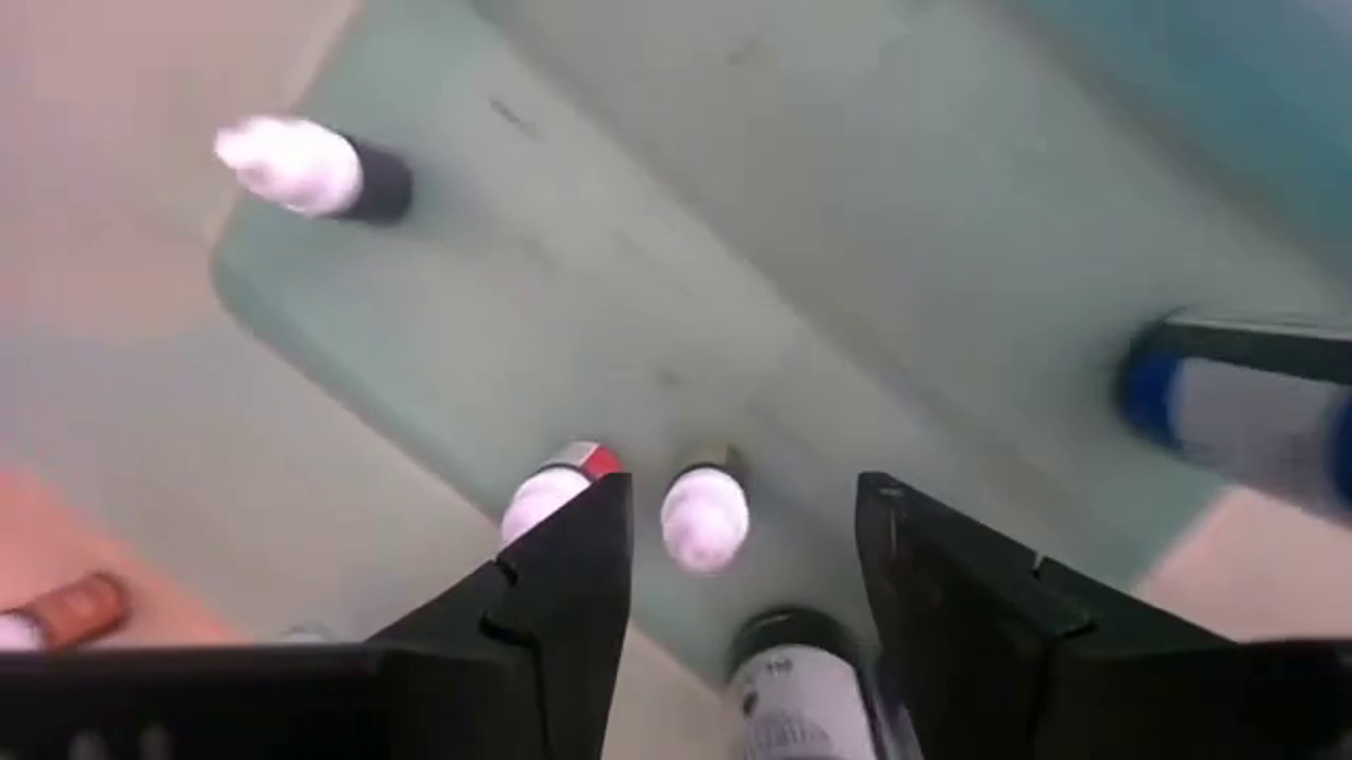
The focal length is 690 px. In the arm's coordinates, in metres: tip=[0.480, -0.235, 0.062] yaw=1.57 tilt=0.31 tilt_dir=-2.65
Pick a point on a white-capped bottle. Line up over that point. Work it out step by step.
White-capped bottle: at (307, 167)
Spot straight below the gripper: (765, 438)
Gap right in the picture ≈ -0.084 m
Gap up in the picture ≈ 0.056 m
Picture right, in the arm's axes = (cos(yaw), sin(yaw)) = (cos(1.57), sin(1.57)) = (0.001, 1.000)
Picture up, in the arm's axes = (-sin(yaw), cos(yaw)) = (-1.000, 0.001)
Move = gap right × picture right + gap up × picture up = -0.084 × (0.001, 1.000) + 0.056 × (-1.000, 0.001) = (-0.056, -0.084) m
Goal = tip + move = (0.480, -0.235) + (-0.056, -0.084) = (0.424, -0.319) m
Distance to move = √((-0.056)² + (-0.084)²) = 0.101 m
Lined up before the move (within 0.02 m)? 0.101 ≥ 0.02, so no
